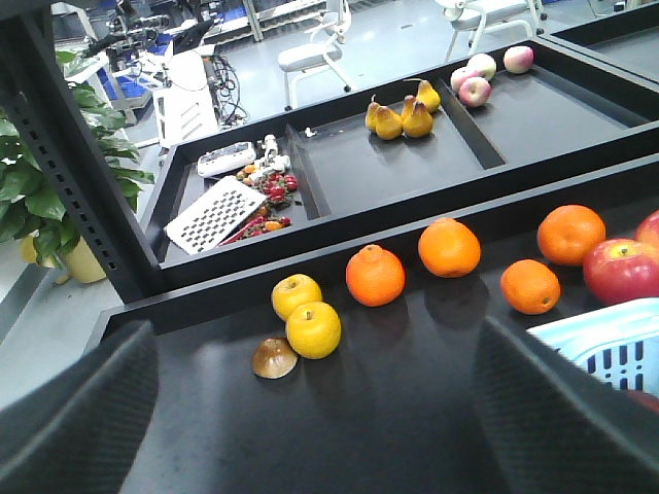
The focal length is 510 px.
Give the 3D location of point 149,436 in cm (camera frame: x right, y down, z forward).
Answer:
(-23.2, 29.2, 71.0)

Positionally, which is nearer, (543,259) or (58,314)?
(543,259)

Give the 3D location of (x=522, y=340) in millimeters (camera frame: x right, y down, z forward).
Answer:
(41, 23, 104)

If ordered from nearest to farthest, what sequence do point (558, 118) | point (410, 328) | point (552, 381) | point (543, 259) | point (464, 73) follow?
point (552, 381) → point (410, 328) → point (543, 259) → point (558, 118) → point (464, 73)

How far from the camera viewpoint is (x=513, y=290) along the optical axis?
0.70 meters

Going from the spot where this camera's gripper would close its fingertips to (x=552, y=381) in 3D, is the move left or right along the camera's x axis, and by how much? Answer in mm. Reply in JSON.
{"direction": "right", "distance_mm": 40}

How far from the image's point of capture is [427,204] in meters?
0.94

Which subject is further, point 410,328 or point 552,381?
point 410,328

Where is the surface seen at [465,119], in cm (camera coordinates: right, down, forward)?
(35.8, -25.7, 124.9)

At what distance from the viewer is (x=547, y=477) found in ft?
0.30

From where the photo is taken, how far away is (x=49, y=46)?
2.357ft

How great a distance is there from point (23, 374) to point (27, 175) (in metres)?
0.78

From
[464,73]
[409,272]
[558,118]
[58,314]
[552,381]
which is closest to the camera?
[552,381]

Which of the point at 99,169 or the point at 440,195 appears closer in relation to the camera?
the point at 99,169

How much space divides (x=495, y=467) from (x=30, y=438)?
0.58 metres

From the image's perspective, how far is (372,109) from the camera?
1.35 metres

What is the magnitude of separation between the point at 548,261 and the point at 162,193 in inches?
35.54

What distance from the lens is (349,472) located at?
0.59 m

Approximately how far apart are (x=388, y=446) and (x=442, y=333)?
18.9 cm

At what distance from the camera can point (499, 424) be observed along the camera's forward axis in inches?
4.32

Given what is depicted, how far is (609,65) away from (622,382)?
92.2cm

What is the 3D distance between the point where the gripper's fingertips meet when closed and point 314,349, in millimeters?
618

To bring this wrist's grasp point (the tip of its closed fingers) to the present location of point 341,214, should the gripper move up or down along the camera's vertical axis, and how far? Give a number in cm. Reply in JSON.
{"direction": "up", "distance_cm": 5.0}

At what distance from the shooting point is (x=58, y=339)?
2.15 meters

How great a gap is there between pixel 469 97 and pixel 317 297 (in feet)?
2.59

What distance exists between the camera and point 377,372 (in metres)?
0.70

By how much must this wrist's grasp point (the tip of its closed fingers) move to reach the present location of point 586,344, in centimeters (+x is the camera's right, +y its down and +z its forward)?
(25.4, 8.3, 37.1)
